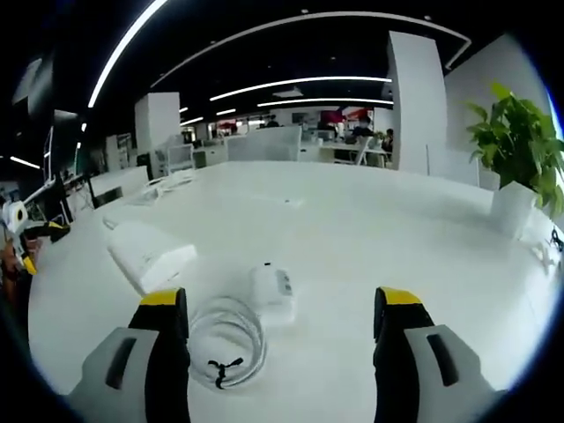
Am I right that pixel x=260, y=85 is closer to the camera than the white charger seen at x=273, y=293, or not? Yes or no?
No.
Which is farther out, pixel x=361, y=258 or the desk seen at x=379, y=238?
The desk seen at x=379, y=238 is the more distant one.
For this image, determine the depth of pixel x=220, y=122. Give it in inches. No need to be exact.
Approximately 180 inches.
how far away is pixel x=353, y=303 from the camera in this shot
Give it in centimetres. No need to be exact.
Around 15 centimetres.
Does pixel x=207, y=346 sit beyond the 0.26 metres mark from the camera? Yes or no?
No.
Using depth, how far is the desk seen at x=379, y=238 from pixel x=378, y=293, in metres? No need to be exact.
Roughly 0.19 metres in a straight line.
